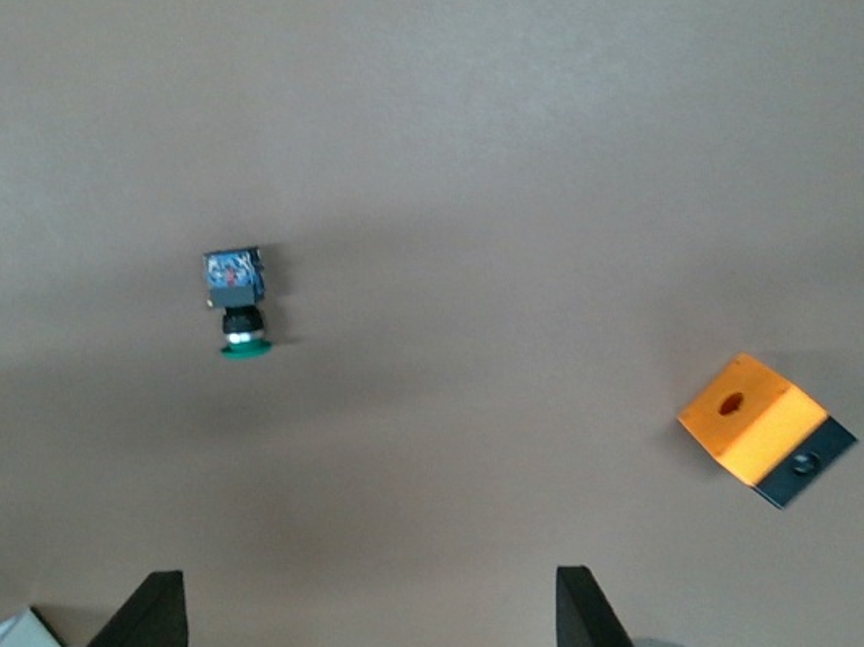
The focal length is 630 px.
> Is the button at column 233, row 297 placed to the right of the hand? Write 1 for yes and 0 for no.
0
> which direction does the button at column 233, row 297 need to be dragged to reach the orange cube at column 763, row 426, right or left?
right
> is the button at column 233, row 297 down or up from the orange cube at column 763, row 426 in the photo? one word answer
up
